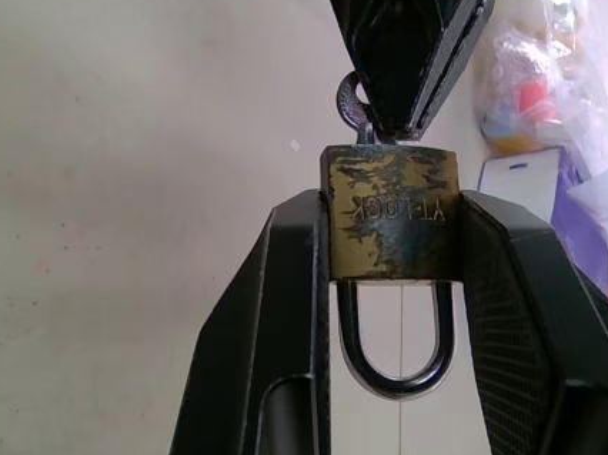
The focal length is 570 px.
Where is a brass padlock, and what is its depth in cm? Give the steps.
Pixel: (391, 193)
Edges: (389, 144), (389, 280)
Apparent span = 280 - 144 = 136 px
Actual span ≈ 2.3 cm
Depth = focal length × actual span / apparent span = 570 × 2.3 / 136 = 9.6 cm
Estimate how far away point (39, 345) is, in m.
0.14
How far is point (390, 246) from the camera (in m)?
0.09
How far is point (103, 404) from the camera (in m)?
0.15
